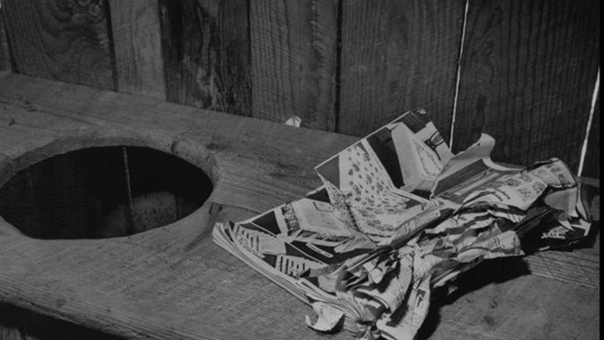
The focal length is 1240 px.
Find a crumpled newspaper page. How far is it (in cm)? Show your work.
Pixel: (404, 227)
Edge pixels: (245, 262), (577, 184)
Span in pixels = √((577 − 245)² + (262 − 184)²) = 341 px
Actual span ≈ 35.3 cm
Distance = focal length × actual span / span in pixels = 1240 × 35.3 / 341 = 128.4 cm
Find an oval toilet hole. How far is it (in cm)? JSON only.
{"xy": [101, 192], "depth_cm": 161.2}
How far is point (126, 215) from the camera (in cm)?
166.1
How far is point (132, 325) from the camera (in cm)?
119.7
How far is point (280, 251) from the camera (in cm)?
127.8
